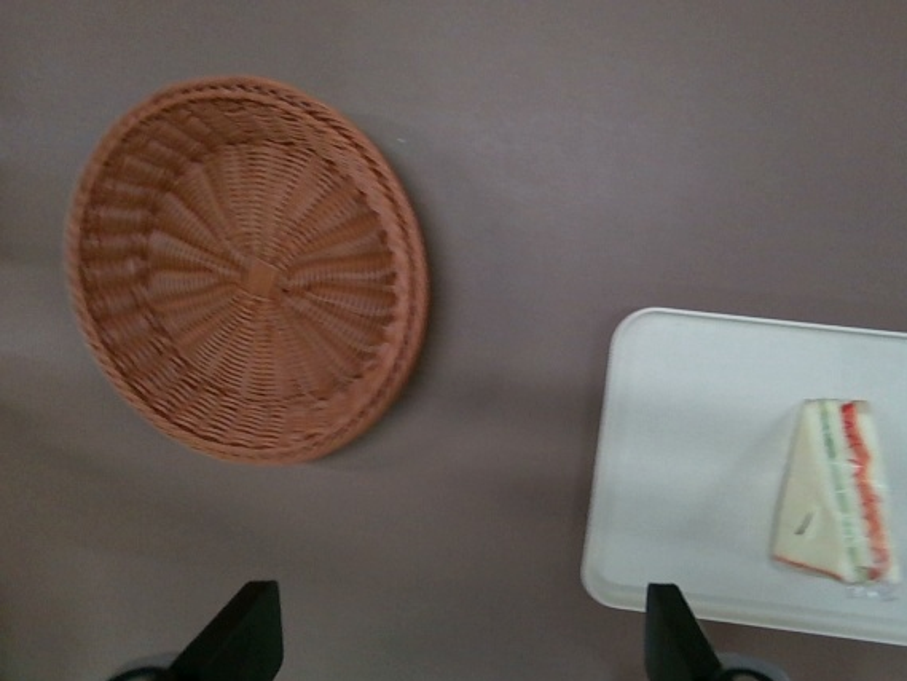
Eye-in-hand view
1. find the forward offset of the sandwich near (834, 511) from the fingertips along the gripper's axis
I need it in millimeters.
Moving straight along its axis, the tool tip reaches the level of the sandwich near (834, 511) after 266 millimetres.
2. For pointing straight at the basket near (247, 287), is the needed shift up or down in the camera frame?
In the camera picture, the vertical way to aim at the basket near (247, 287) is up.
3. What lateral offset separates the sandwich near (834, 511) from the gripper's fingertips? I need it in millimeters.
The lateral shift required before the jaws line up with the sandwich near (834, 511) is 243 millimetres right.
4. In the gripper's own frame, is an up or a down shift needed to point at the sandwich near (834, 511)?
In the gripper's own frame, pointing straight at the sandwich near (834, 511) requires the gripper to move down.
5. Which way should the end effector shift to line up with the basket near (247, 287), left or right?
From the hand's current position, the basket near (247, 287) is to the left.
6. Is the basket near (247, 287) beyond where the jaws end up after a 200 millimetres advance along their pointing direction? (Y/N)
Y
